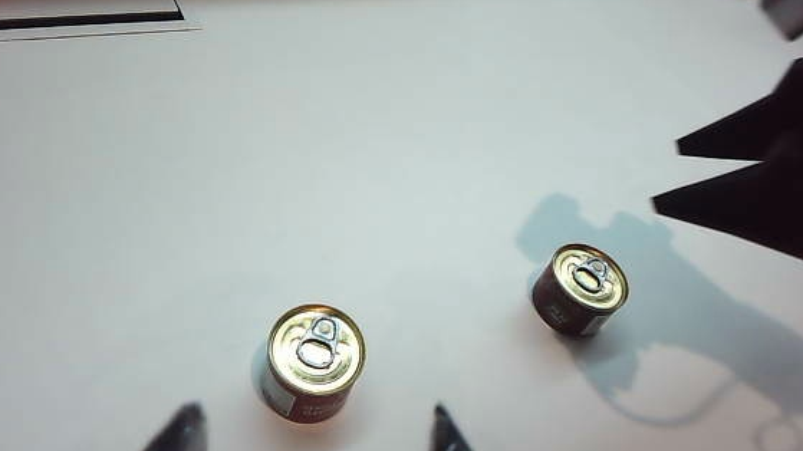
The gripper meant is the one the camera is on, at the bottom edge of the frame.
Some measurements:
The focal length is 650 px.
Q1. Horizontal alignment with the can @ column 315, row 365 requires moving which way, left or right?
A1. left

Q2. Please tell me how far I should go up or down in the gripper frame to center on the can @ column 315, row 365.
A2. 0.18 m down

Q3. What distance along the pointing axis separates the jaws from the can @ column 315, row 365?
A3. 0.19 m

